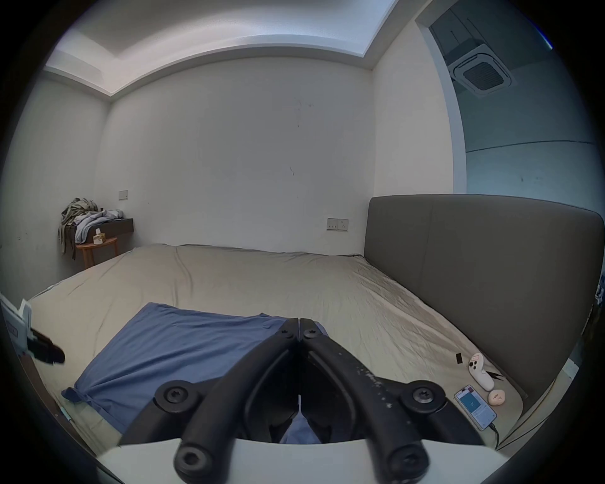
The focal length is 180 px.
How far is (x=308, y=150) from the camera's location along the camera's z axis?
129.0 centimetres

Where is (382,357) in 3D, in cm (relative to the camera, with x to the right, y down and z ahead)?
(22.5, 32.4, 40.6)

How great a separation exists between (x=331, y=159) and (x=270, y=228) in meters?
0.74

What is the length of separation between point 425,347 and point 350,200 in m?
1.18

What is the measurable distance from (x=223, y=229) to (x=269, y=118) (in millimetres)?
986

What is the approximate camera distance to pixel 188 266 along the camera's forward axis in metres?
0.93

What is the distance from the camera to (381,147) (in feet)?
3.97

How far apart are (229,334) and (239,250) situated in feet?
3.13

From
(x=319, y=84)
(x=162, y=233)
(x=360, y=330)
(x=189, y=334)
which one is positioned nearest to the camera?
(x=189, y=334)

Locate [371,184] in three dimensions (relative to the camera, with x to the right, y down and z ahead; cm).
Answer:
(56.6, -48.5, 136.6)

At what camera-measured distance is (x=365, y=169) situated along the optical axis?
1343 mm

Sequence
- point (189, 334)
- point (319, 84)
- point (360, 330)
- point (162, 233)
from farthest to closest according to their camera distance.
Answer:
point (162, 233) > point (319, 84) > point (360, 330) > point (189, 334)

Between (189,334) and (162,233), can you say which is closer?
(189,334)

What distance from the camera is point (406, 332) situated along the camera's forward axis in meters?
0.50

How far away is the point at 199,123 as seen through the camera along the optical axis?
1.16m

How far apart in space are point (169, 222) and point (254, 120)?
3.754 feet

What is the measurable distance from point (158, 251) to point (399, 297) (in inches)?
66.31

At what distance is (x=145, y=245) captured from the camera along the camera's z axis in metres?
1.24

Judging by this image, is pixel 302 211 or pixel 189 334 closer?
pixel 189 334

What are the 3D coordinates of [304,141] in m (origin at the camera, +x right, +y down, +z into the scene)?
(0.016, -0.805, 1.271)

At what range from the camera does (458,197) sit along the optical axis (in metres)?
0.50

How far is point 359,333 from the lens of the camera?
1.709 ft

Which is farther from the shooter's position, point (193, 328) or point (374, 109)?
point (374, 109)
